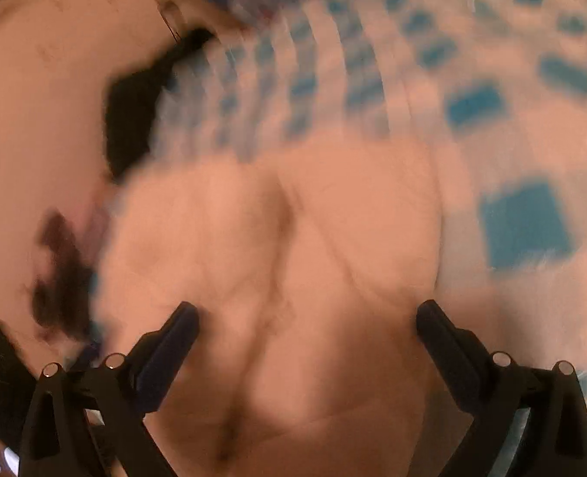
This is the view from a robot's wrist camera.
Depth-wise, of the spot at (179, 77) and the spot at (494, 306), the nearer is the spot at (494, 306).
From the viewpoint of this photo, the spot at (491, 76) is 146 millimetres away.
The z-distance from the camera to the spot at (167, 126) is 687 millimetres.
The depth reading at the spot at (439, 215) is 143 millimetres.
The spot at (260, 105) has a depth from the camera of 489 millimetres.
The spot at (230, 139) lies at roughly 509 millimetres from the camera.
